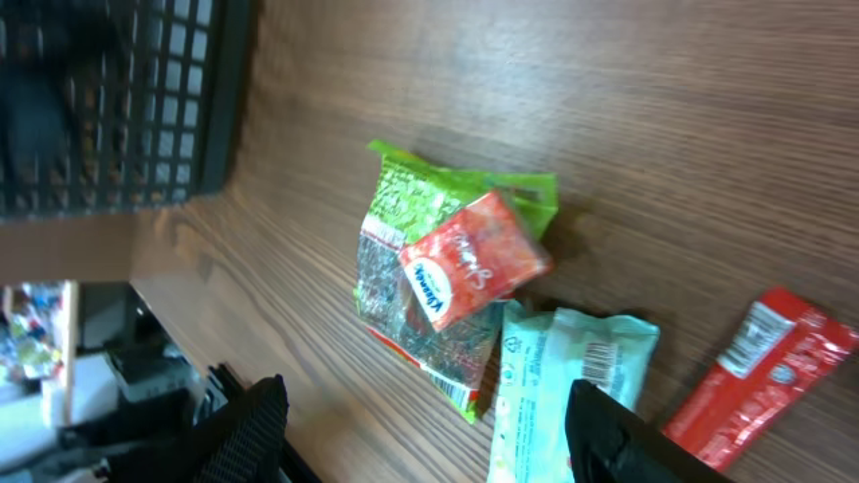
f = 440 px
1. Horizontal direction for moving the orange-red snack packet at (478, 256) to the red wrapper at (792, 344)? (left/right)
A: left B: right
B
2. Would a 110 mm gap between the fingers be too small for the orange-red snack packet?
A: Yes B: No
B
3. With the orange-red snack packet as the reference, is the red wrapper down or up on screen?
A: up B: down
B
